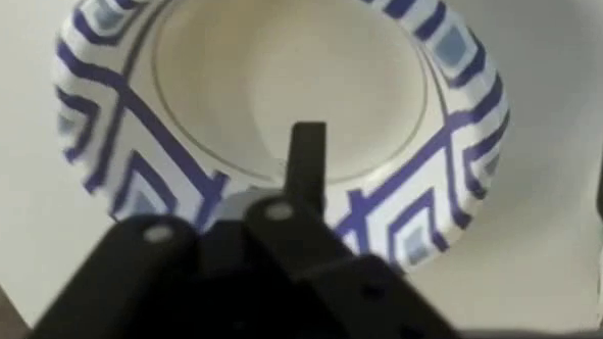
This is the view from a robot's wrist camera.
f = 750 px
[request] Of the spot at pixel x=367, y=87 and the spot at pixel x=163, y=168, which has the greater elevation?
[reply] It's the spot at pixel x=163, y=168.
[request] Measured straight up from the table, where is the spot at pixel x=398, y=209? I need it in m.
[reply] It's 0.023 m up.
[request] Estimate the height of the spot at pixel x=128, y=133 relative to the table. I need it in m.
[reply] It's 0.036 m up.
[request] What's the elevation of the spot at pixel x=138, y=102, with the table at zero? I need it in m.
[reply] Its height is 0.028 m.
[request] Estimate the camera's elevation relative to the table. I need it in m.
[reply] The camera is at 0.215 m.
